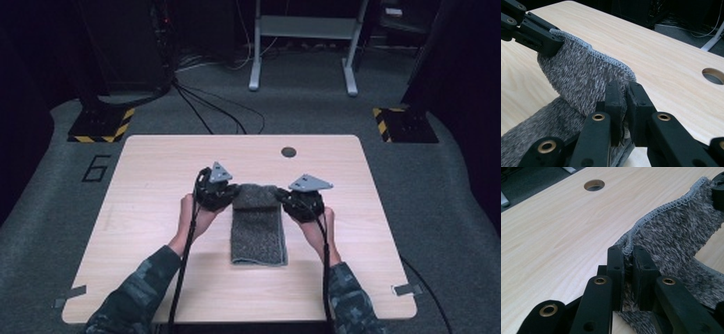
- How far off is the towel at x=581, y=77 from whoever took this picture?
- 111 mm
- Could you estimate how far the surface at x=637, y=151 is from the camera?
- 196 mm
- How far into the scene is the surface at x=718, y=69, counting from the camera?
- 324 mm
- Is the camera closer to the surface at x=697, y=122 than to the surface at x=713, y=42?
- Yep
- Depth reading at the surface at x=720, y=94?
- 275 mm
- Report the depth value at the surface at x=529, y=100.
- 241 mm
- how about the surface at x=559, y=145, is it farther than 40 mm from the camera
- Yep
